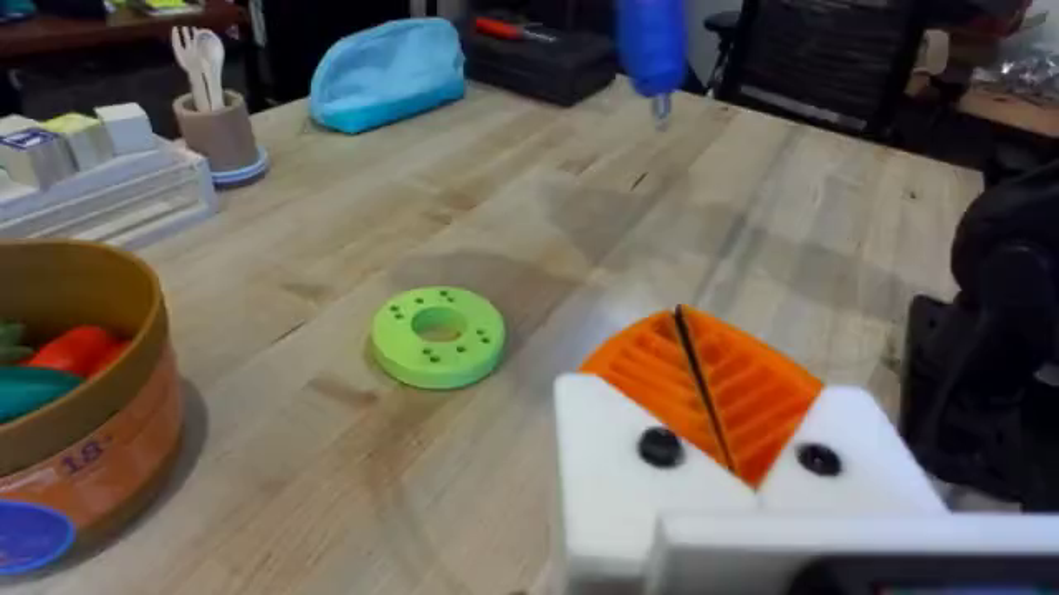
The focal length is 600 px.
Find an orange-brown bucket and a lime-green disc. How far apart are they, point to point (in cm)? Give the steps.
Orange-brown bucket: at (90, 448), depth ≈ 24.6 cm
Lime-green disc: at (439, 323), depth ≈ 42.4 cm
Difference across the image ≈ 12.6 cm
Depth difference = 42.4 - 24.6 = 17.8 cm
Total distance = sqrt(difference across the image^2 + depth difference^2) = sqrt(12.6^2 + 17.8^2) = 21.8 cm
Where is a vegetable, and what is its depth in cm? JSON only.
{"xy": [75, 352], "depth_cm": 29.6}
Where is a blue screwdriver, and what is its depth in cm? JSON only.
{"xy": [652, 38], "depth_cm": 36.6}
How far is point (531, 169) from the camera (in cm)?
65.2
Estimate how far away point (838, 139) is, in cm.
82.7
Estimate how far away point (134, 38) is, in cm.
125.9
